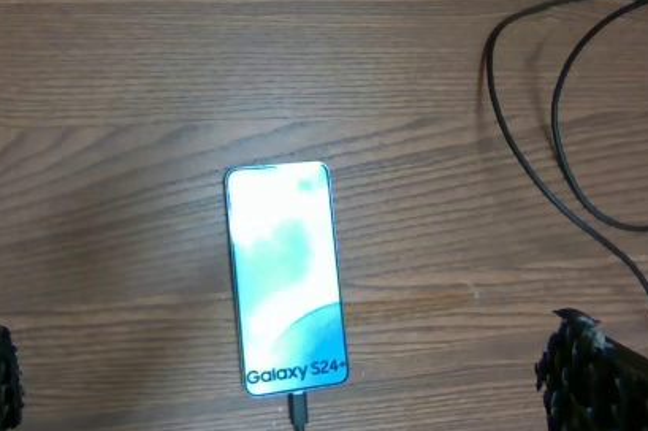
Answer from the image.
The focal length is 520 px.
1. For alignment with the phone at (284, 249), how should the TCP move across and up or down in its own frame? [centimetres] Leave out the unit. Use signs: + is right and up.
[1.3, -13.7]
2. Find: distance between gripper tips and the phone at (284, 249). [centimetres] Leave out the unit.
27.0
